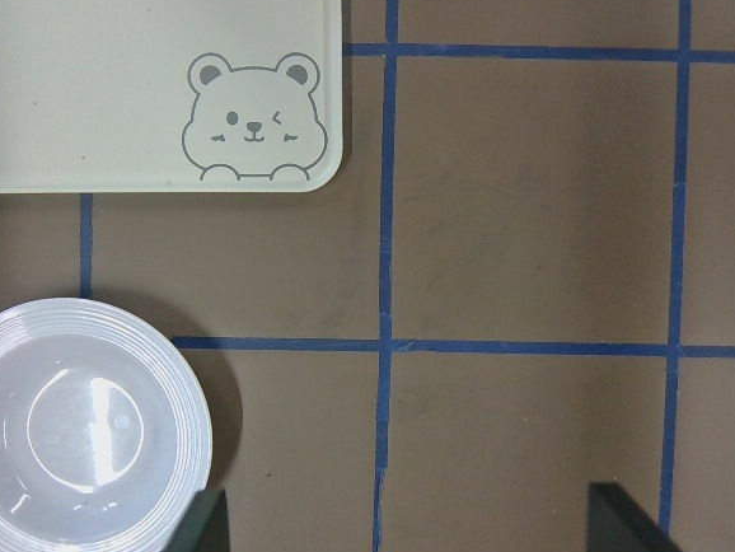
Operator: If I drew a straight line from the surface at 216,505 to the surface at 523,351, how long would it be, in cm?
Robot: Approximately 38.3 cm
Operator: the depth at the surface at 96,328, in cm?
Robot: Approximately 45.1 cm
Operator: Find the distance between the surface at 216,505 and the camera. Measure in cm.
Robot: Approximately 13.8 cm
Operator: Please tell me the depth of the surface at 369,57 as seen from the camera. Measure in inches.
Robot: Approximately 18.7 in
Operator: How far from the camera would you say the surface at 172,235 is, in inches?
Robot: Approximately 18.8 in
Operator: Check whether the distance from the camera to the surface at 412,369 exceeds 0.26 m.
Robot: Yes
